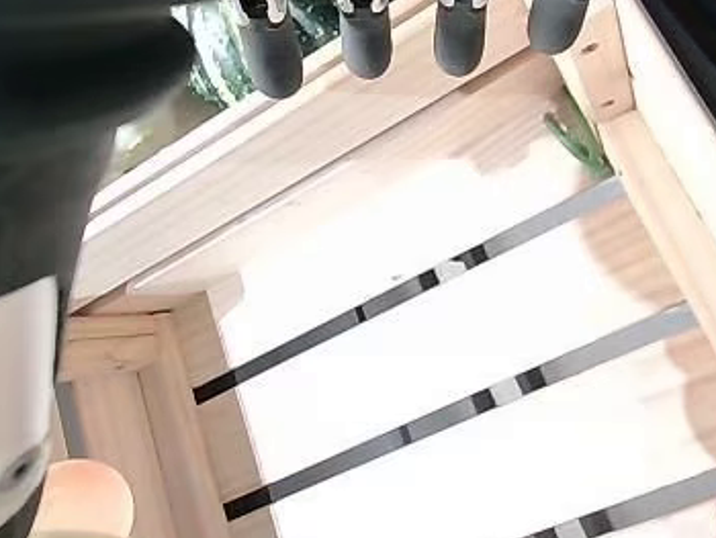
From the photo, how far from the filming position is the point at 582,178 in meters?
0.34

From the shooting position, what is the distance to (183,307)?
0.42 meters

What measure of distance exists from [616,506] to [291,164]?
229 millimetres

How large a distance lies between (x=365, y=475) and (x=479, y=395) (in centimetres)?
8.1

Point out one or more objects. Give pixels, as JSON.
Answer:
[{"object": "light wooden slatted shelf", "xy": [469, 316]}]

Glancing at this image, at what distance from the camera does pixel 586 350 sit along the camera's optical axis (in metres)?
0.33

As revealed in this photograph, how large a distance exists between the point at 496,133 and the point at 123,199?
0.19m

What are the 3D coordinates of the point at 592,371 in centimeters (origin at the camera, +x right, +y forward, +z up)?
(12.2, 32.9, -5.3)

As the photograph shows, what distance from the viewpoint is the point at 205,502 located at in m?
0.41

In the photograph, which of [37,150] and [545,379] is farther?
[545,379]

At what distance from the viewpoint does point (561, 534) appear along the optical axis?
1.073ft

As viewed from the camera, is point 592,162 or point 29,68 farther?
point 592,162

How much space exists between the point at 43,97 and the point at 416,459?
33.9cm

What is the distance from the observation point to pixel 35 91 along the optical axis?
4.9 cm

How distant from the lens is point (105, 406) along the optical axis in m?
0.39

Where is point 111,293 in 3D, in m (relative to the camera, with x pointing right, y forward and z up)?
(-0.133, 0.371, -0.013)

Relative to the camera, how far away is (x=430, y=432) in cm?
36.1
